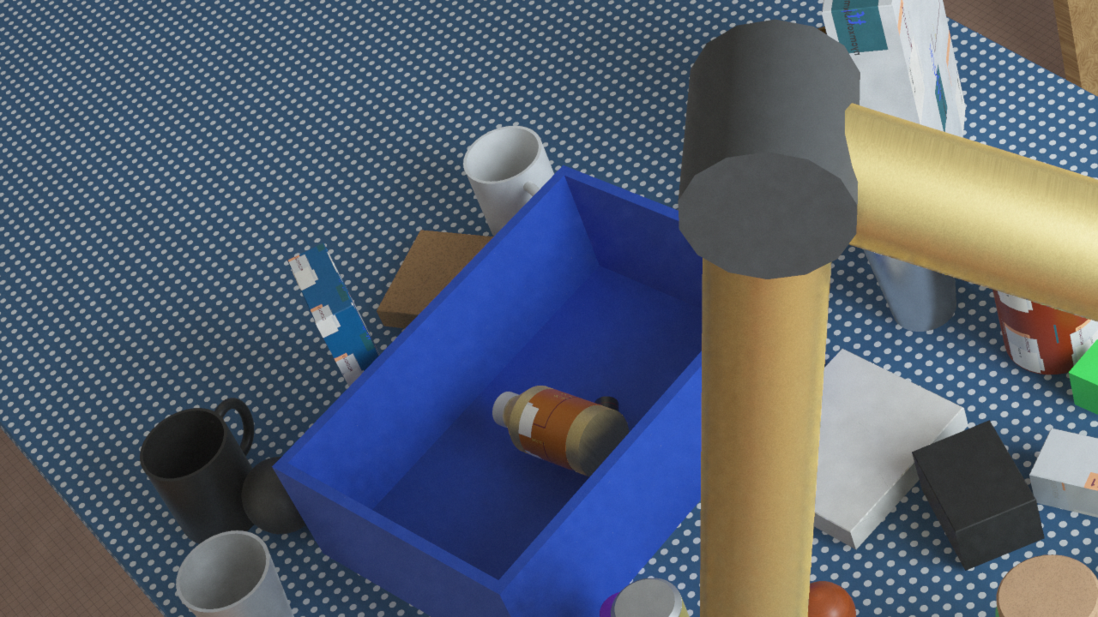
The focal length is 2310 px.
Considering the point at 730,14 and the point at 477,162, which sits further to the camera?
the point at 730,14

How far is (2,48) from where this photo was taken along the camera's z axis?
2.621 meters

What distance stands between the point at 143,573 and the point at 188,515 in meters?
0.075

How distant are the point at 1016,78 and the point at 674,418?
1.755 ft

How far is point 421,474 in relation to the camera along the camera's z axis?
6.537 ft

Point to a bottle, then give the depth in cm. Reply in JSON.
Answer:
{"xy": [560, 428], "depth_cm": 188.1}

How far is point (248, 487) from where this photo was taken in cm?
196.0

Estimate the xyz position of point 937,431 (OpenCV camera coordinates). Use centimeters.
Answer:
(30.9, 9.8, 183.7)

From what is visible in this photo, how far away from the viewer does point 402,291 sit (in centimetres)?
212.5

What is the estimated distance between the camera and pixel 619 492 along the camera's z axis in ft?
5.903

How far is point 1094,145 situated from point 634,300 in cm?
42.8

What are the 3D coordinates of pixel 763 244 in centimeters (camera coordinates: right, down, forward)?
(10.3, -3.1, 111.4)

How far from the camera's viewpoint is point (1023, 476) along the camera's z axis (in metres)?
1.813

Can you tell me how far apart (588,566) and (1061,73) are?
1.868 metres

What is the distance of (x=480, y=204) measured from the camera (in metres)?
2.141

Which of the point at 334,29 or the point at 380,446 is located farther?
the point at 334,29

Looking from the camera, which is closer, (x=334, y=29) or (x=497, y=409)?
(x=497, y=409)

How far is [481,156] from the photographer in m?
2.156
